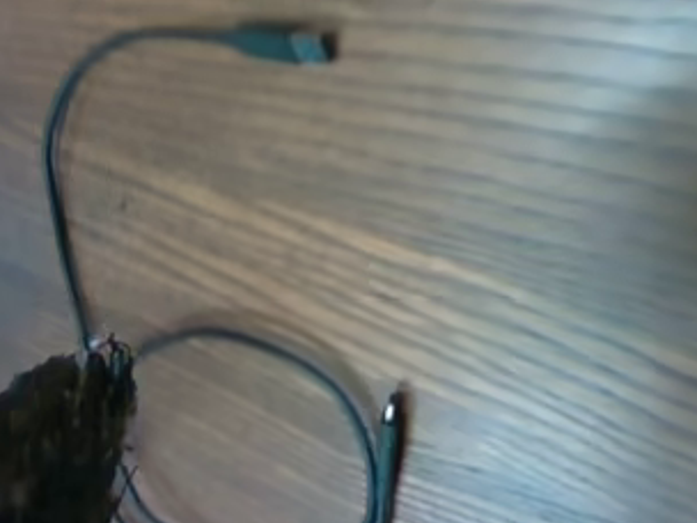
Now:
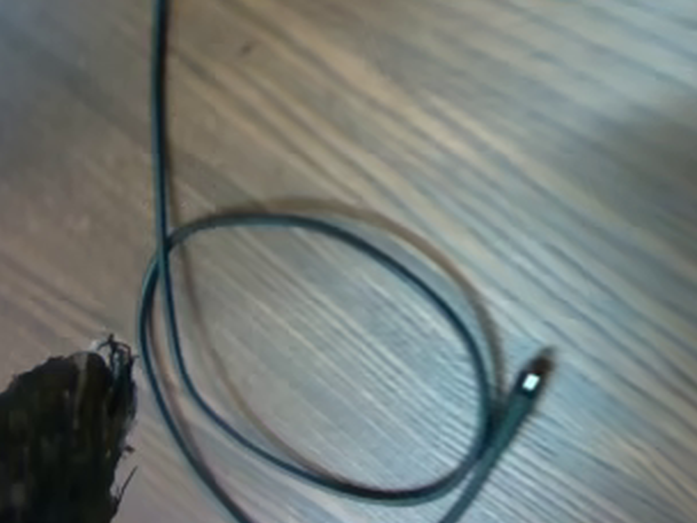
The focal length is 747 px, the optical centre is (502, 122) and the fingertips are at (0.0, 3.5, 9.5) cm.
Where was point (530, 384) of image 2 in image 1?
[390, 414]
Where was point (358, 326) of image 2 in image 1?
[260, 410]
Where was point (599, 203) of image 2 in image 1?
[399, 247]
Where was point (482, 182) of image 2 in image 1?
[314, 257]
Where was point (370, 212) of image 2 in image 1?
[242, 309]
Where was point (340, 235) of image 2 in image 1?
[225, 334]
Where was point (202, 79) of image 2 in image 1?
[98, 240]
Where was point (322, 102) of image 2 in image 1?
[185, 229]
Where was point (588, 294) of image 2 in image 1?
[417, 325]
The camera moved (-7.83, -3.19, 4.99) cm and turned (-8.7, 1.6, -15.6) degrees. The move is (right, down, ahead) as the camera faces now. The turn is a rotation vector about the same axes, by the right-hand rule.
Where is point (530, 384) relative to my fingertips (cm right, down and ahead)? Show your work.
Match in image 1: (390, 414)
Lens distortion: small
With the camera's turn undone = (390, 414) rotated by (8.7, -1.6, 15.6) degrees = (317, 251)
Shift in x = 317 - 530 = -213 px
Pixels from centre = 317 - 502 = -185 px
Depth = (focal length × move right - pixels from centre × move ahead) / shift = (747 × (-7.83) - (-185) × 4.99) / (-213) = (-5849.01 - (-923.15)) / (-213) = -4925.86 / (-213) = 23.1 cm
Right of the camera = (x - centre x) × depth / focal length = (530 - 502) × 23.1 / 747 = 0.9 cm
Down from the camera = (y - centre y) × depth / focal length = (384 - 122) × 23.1 / 747 = 8.1 cm
From the fingertips = (right, down, depth) - fingertips = (0.9, 8.1, 23.1) - (0.0, 3.5, 9.5) = (0.9, 4.6, 13.6) cm
Between the fingers? no
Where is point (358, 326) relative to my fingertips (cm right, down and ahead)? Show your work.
Match in image 1: (260, 410)
Lens distortion: small
With the camera's turn undone = (260, 410) rotated by (8.7, -1.6, 15.6) degrees = (195, 215)
Shift in x = 195 - 358 = -163 px
Pixels from centre = 195 - 502 = -307 px
Depth = (focal length × move right - pixels from centre × move ahead) / shift = (747 × (-7.83) - (-307) × 4.99) / (-163) = (-5849.01 - (-1531.93)) / (-163) = -4317.08 / (-163) = 26.5 cm
Right of the camera = (x - centre x) × depth / focal length = (358 - 502) × 26.5 / 747 = -5.1 cm
Down from the camera = (y - centre y) × depth / focal length = (326 - 122) × 26.5 / 747 = 7.2 cm
From the fingertips = (right, down, depth) - fingertips = (-5.1, 7.2, 26.5) - (0.0, 3.5, 9.5) = (-5.1, 3.7, 17.0) cm
Between the fingers? no
